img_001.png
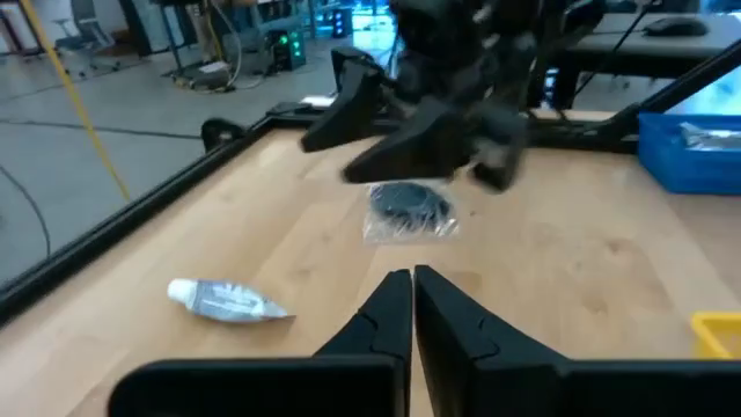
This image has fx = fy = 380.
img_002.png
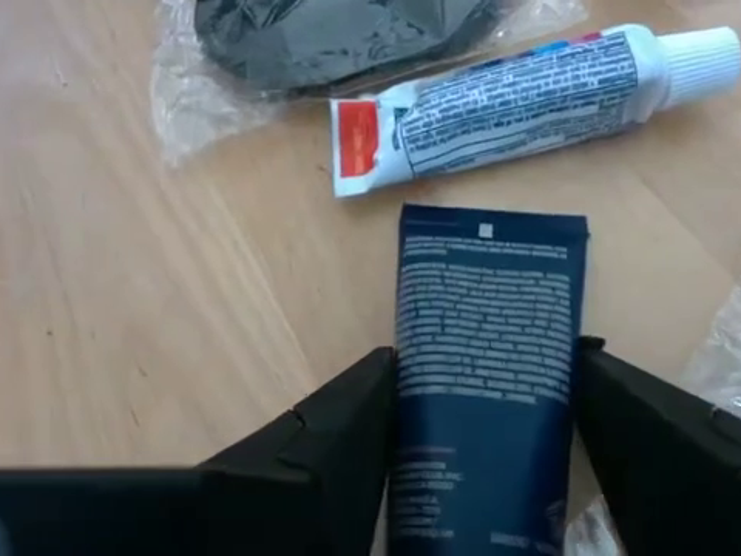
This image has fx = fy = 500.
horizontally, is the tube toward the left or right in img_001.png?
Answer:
left
